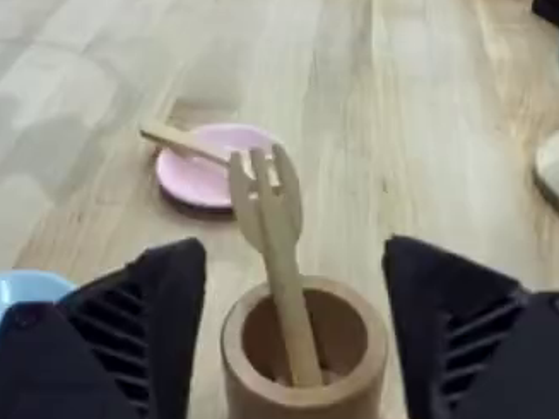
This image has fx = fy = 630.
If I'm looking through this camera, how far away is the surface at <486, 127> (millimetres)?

Approximately 417 mm.

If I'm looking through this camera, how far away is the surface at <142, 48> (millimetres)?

Approximately 511 mm.

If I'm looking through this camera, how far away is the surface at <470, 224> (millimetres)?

Approximately 343 mm.

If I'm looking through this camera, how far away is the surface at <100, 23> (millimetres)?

Approximately 548 mm.

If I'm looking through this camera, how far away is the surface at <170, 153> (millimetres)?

Approximately 381 mm.

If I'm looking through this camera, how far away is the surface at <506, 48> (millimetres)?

Approximately 505 mm.

